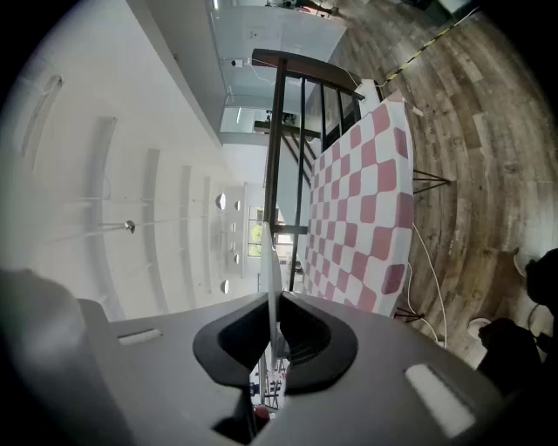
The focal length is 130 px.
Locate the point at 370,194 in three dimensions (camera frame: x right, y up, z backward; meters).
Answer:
(0.270, 0.090, -0.344)

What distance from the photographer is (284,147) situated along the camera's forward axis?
7.678ft

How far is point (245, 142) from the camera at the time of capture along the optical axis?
308.6 centimetres

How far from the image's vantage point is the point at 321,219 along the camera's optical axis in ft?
2.183

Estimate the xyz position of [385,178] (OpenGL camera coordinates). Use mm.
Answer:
(280, 123, -282)

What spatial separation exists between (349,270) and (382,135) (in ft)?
1.447

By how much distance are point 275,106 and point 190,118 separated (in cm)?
176.2

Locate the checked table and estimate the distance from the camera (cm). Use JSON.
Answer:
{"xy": [365, 200], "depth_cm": 36.3}

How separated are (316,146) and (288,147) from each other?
0.541 m

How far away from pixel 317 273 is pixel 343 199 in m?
0.401

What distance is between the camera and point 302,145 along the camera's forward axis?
90.7 cm

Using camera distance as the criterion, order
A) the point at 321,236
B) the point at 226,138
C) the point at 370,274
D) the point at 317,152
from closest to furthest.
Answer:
the point at 370,274, the point at 321,236, the point at 317,152, the point at 226,138

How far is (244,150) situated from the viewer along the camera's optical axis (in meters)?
3.240

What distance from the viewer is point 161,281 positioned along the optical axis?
264.3 centimetres

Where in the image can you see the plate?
(273,287)

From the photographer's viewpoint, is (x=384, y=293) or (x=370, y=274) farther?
(x=370, y=274)

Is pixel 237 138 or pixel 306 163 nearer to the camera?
pixel 306 163

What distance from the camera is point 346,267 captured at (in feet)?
1.440

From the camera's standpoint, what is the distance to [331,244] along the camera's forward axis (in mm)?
553
